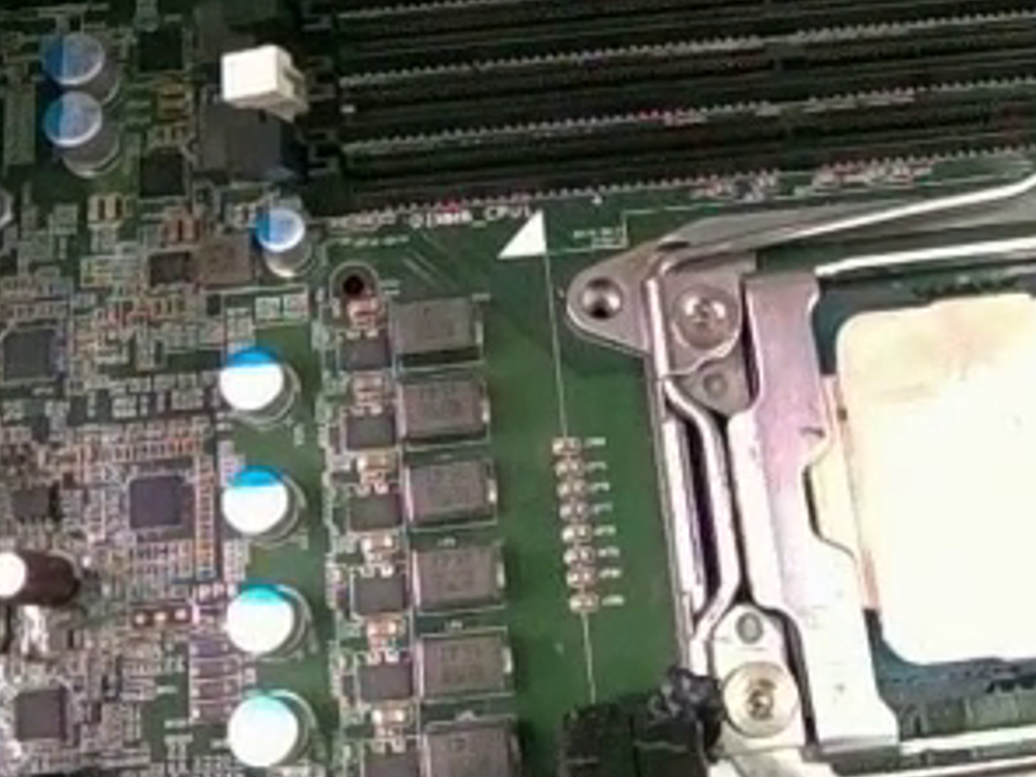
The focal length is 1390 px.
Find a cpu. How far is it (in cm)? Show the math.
Position in the image: (1023, 470)
Opposite edges: (1006, 291), (1024, 658)
Apparent size = sqrt((1024 - 1006)**2 + (658 - 291)**2) = 367 px
True size ~ 4.5 cm
Distance from the camera = focal length * true size / apparent size = 1390 * 4.5 / 367 = 17.0 cm
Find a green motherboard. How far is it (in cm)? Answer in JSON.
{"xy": [484, 533], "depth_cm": 17.4}
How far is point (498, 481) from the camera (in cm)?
17.7
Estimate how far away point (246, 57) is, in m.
0.176
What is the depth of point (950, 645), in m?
0.162
